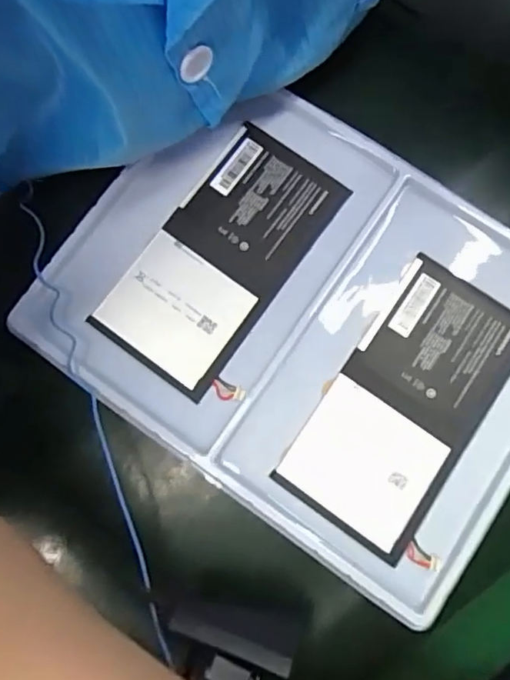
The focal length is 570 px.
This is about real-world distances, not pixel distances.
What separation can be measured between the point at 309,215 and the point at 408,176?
73mm

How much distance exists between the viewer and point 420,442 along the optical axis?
358 millimetres

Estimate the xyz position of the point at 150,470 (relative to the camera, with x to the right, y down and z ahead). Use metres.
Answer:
(-0.065, 0.080, 0.378)

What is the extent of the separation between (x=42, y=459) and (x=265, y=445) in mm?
147

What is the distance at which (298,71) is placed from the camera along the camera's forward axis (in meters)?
0.335

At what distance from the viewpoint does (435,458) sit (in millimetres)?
355

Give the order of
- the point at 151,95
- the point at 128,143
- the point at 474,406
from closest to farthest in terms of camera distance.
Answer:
the point at 151,95 < the point at 128,143 < the point at 474,406

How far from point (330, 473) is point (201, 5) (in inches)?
10.70

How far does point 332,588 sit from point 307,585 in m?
0.016

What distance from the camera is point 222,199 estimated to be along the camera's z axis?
0.382m

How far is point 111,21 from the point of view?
0.231 meters

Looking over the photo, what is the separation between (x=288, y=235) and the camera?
0.377 metres

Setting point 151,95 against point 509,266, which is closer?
point 151,95

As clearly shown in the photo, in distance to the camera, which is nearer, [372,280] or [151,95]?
[151,95]

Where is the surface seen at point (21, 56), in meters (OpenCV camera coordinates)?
(-0.109, -0.132, 0.259)

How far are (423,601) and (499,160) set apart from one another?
11.63 inches

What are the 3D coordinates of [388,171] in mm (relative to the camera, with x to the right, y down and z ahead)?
(91, -115, 370)

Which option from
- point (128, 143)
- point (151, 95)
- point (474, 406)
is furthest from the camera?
point (474, 406)

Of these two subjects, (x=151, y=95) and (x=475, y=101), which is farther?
(x=475, y=101)

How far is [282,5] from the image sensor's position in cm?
29.6

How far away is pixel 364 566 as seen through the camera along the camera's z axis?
0.353 metres

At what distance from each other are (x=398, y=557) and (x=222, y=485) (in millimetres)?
114

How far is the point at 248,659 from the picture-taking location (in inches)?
12.04
